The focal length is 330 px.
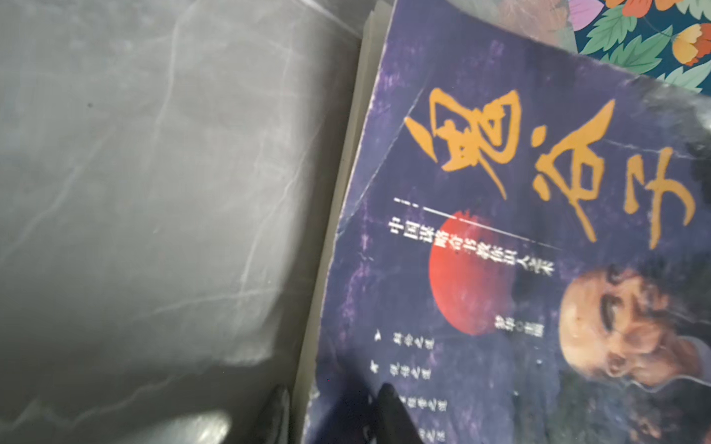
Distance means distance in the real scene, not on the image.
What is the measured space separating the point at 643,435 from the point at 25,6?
8.93 inches

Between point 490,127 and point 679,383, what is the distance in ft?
0.419

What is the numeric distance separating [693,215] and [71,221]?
21.9 cm

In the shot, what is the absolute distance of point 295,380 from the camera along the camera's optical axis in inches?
3.95

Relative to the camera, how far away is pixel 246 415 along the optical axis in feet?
0.296

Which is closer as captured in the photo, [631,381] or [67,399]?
[67,399]

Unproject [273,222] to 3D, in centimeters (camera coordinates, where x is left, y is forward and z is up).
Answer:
(2.5, 9.9, 0.0)

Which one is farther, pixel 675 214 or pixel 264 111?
pixel 675 214

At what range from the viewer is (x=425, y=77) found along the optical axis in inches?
4.56

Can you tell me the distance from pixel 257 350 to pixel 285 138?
0.059 meters

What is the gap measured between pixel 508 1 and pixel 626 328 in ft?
0.704

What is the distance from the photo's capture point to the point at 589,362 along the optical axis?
13.5cm

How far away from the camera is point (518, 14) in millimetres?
257

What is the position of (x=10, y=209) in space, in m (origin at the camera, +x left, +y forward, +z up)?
(0.065, 0.058, 0.002)

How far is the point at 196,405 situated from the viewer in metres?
0.081

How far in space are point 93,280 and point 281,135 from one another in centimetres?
6.0

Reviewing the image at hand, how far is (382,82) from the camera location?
10.8 centimetres

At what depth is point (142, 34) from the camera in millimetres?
75

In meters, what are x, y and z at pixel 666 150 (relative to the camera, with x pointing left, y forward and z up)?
(-0.129, 0.147, 0.028)

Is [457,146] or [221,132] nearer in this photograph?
[221,132]

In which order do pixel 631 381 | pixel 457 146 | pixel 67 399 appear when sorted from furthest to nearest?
pixel 631 381 → pixel 457 146 → pixel 67 399

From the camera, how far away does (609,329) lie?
0.455 feet

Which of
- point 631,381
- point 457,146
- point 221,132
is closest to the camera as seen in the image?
point 221,132
